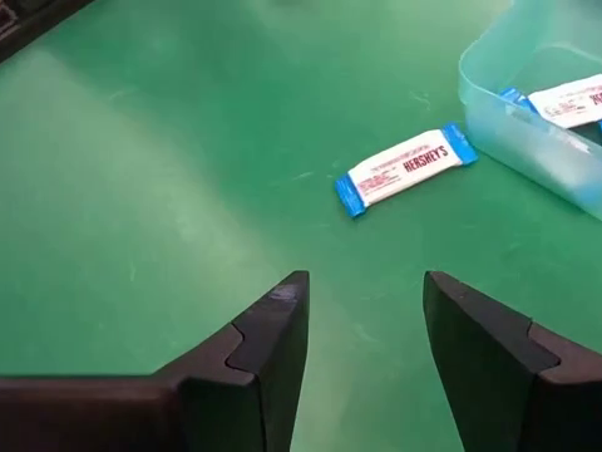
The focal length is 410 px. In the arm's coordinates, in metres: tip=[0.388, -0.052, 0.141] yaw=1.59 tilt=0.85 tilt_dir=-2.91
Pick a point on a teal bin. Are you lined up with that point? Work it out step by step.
Teal bin: at (591, 176)
Going straight down, the gripper lands at: (416, 366)
Offset right in the picture ≈ 0.103 m
Offset up in the picture ≈ 0.088 m
Picture right, in the arm's axes = (cos(yaw), sin(yaw)) = (cos(1.59), sin(1.59)) = (-0.019, 1.000)
Picture up, in the arm's axes = (-sin(yaw), cos(yaw)) = (-1.000, -0.019)
Move = offset right · picture right + offset up · picture up = 0.103 · (-0.019, 1.000) + 0.088 · (-1.000, -0.019) = (-0.090, 0.101) m
Target = tip + move = (0.388, -0.052) + (-0.090, 0.101) = (0.298, 0.049) m
Distance to move = √((-0.090)² + 0.101²) = 0.135 m
Lined up (within 0.02 m)? 0.135 ≥ 0.02, so no
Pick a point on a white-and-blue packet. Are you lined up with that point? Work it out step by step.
White-and-blue packet: at (405, 168)
Going straight down, the gripper lands at: (416, 366)
Offset right in the picture ≈ 0.004 m
Offset up in the picture ≈ 0.125 m
Picture right, in the arm's axes = (cos(yaw), sin(yaw)) = (cos(1.59), sin(1.59)) = (-0.019, 1.000)
Picture up, in the arm's axes = (-sin(yaw), cos(yaw)) = (-1.000, -0.019)
Move = offset right · picture right + offset up · picture up = 0.004 · (-0.019, 1.000) + 0.125 · (-1.000, -0.019) = (-0.125, 0.002) m
Target = tip + move = (0.388, -0.052) + (-0.125, 0.002) = (0.263, -0.050) m
Distance to move = √((-0.125)² + 0.002²) = 0.125 m
Lined up (within 0.02 m)? 0.125 ≥ 0.02, so no
